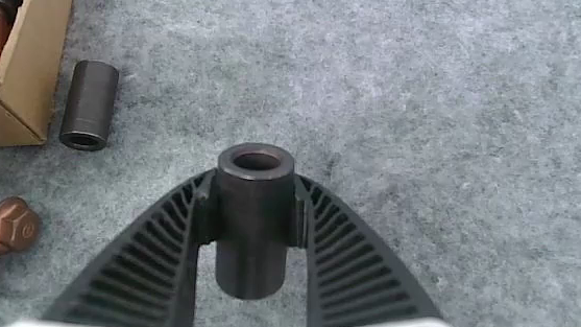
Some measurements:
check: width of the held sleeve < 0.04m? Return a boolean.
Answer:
true
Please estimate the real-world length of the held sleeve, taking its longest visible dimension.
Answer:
0.042m
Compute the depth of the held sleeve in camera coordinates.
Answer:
0.121m
